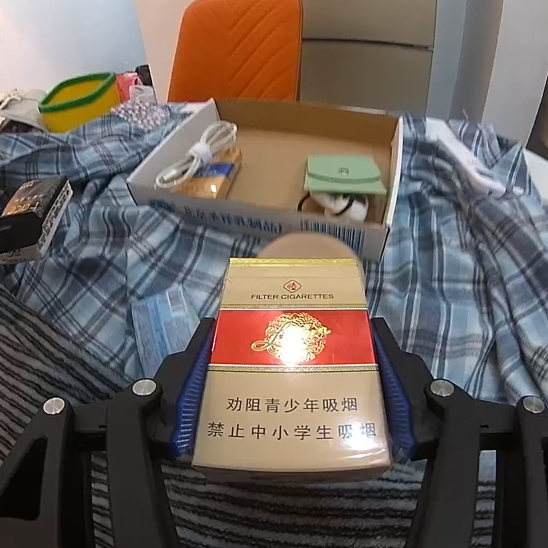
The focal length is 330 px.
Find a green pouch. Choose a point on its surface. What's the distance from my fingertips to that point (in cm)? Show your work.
Where the fingertips would meet: at (295, 330), depth ≈ 12.9 cm
Green pouch: at (329, 173), depth ≈ 28.8 cm
Ahead = object depth - fingertip depth = 28.8 - 12.9 = 15.9 cm
Right of the fingertips ≈ 3.2 cm
Down from the fingertips ≈ -9.7 cm
Straight-line distance = √(ahead² + right² + down²) = √(15.9² + 3.2² + (-9.7)²) = 18.9 cm
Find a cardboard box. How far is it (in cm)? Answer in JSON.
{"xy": [276, 133], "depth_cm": 38.7}
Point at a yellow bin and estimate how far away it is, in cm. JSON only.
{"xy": [74, 102], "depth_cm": 37.7}
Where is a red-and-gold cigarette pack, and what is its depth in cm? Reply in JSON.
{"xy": [291, 397], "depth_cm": 8.6}
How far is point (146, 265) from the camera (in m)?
0.247
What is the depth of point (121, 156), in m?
0.365
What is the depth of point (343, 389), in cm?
8.8
